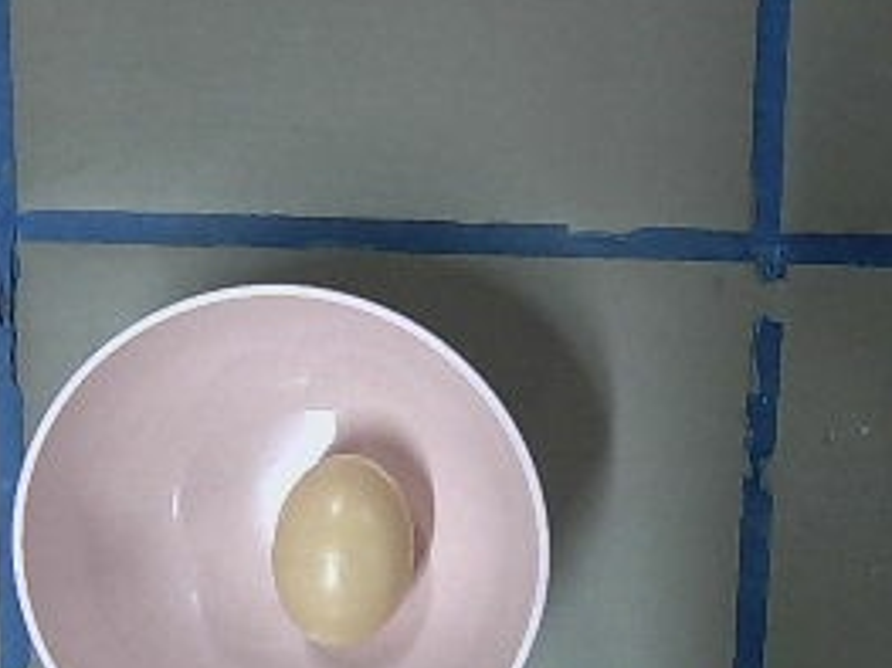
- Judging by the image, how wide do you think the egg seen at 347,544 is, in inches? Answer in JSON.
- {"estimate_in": 1.6}
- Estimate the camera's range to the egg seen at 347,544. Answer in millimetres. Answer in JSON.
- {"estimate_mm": 470}
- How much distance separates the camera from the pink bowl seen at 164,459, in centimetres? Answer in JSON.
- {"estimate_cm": 49.1}
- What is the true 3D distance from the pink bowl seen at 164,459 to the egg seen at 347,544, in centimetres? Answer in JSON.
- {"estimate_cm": 6.9}
